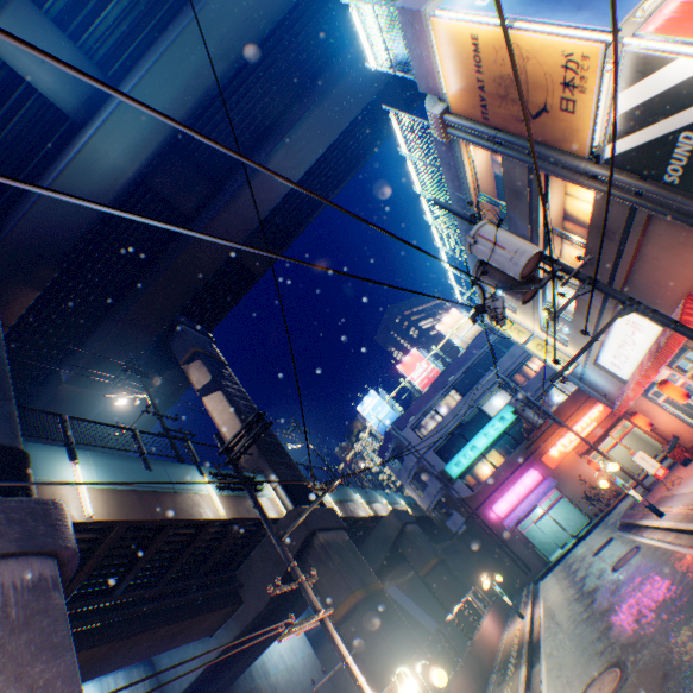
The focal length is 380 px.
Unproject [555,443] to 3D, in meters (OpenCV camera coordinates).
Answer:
(16.40, 7.71, 29.84)

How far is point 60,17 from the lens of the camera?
1562 cm

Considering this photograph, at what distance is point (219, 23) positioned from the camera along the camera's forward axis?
1751 centimetres

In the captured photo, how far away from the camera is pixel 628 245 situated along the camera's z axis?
10619 mm

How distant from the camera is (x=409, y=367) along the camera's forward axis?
129 ft

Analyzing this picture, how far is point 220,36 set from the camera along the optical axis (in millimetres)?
17815

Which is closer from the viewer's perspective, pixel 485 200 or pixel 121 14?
pixel 485 200

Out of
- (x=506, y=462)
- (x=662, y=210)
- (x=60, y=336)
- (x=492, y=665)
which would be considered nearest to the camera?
(x=662, y=210)

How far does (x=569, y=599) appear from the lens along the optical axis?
15063mm

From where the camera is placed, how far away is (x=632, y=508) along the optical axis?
18617 mm

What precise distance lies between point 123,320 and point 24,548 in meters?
18.2

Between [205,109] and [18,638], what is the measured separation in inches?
895

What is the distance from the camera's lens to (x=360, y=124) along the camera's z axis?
87.8 ft

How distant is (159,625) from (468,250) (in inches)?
606

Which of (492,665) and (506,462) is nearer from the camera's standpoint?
(492,665)

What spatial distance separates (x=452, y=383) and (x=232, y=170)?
976 inches

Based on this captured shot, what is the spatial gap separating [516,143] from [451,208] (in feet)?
7.25

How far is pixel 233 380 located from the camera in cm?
2466

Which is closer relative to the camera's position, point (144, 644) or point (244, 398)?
point (144, 644)

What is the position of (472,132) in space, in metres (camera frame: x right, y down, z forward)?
(3.62, -6.15, 11.19)

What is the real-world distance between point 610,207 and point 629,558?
11.9 m

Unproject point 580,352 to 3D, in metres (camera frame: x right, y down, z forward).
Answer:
(5.08, 0.15, 8.32)

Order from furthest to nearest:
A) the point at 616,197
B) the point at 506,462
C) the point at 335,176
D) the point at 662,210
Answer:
the point at 506,462
the point at 335,176
the point at 616,197
the point at 662,210
